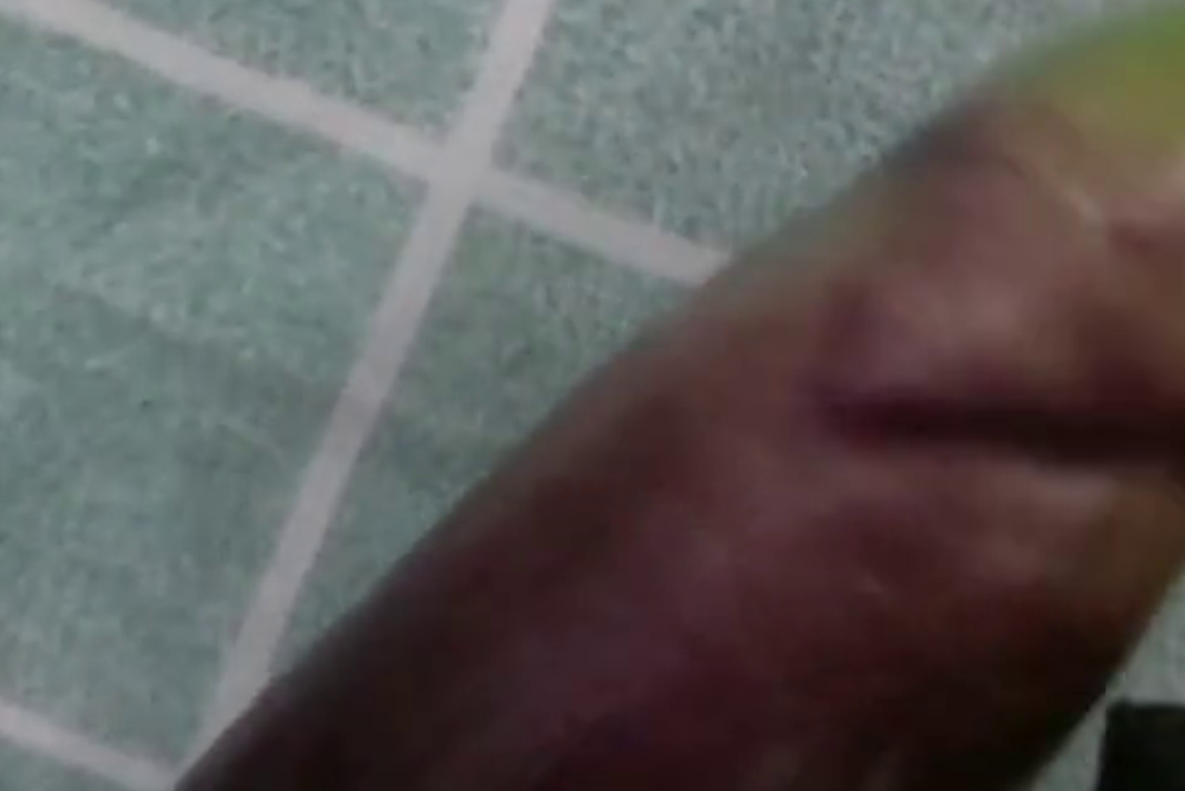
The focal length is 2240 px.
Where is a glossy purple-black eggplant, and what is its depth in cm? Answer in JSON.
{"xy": [628, 705], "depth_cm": 10.7}
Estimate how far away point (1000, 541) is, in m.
0.107
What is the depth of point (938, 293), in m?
0.109
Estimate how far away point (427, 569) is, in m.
0.118
